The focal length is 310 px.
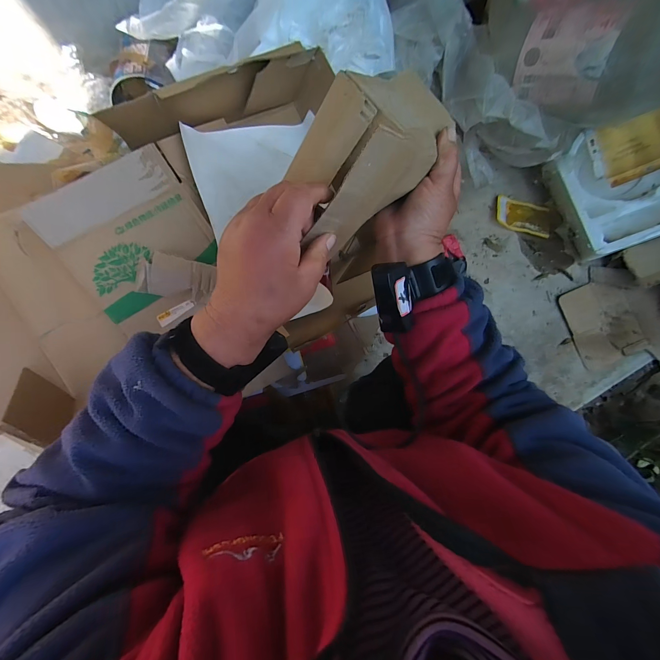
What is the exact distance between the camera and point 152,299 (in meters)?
0.455

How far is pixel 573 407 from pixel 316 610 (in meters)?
0.930

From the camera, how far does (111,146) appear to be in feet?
1.347

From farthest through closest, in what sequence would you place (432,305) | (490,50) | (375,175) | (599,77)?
(490,50)
(599,77)
(432,305)
(375,175)

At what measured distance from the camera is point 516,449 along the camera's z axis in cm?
25.3

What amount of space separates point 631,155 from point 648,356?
579mm

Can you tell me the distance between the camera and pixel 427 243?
0.988 feet

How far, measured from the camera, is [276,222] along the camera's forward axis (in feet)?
0.731

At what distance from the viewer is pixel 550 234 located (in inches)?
32.01

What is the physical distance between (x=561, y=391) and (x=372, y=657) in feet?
2.881

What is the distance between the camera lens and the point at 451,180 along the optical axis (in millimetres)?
295

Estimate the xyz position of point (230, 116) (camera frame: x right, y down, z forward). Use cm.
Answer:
(-15.3, -32.9, 48.2)

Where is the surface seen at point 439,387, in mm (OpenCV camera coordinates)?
(113, 59, 324)

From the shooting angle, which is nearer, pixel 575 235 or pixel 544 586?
pixel 544 586

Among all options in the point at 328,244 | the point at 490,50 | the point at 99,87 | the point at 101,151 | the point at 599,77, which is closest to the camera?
the point at 328,244

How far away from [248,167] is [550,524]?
52.4cm

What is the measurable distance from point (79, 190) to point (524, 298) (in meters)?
0.942

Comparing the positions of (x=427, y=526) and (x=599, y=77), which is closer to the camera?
(x=427, y=526)

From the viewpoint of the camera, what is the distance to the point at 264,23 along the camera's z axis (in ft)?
1.782

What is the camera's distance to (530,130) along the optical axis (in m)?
0.597

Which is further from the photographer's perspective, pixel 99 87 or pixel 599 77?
pixel 99 87

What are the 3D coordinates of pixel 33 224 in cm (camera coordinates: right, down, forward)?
(-37.9, -13.5, 40.1)

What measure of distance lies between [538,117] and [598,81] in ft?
0.298
